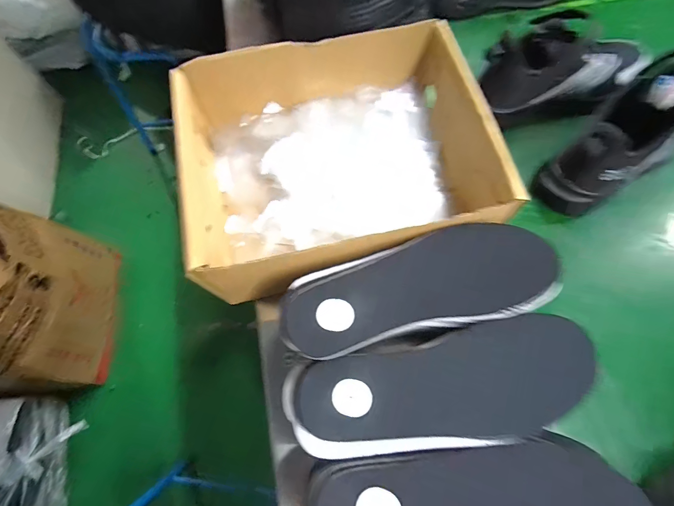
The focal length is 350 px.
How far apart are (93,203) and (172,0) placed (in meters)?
0.773

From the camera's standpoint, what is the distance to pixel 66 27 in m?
1.210

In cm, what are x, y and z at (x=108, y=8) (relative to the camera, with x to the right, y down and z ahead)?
(-53.8, -57.6, 83.2)

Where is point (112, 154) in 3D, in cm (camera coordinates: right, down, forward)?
(-85.1, -37.1, 133.5)

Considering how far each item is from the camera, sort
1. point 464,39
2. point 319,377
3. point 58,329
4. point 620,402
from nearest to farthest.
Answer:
1. point 319,377
2. point 620,402
3. point 464,39
4. point 58,329

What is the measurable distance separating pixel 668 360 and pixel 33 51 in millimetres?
1817

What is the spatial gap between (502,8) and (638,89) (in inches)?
10.63

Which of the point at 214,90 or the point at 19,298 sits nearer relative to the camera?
the point at 214,90

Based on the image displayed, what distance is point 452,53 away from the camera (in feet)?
1.089

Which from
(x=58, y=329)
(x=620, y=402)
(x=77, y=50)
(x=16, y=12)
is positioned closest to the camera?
(x=620, y=402)

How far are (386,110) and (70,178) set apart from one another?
1.336m

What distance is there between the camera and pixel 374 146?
0.382 meters

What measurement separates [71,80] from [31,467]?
4.235ft

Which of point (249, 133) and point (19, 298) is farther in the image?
point (19, 298)

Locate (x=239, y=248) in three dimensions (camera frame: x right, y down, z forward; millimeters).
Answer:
(-99, -4, 357)

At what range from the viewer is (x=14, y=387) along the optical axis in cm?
76.1

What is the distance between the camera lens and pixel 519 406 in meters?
0.236

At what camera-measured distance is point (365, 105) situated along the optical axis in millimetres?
395

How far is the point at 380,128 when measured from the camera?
1.267ft

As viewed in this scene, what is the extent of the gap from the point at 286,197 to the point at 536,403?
27.9 centimetres

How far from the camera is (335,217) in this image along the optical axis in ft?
1.197

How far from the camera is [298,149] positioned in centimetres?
38.0
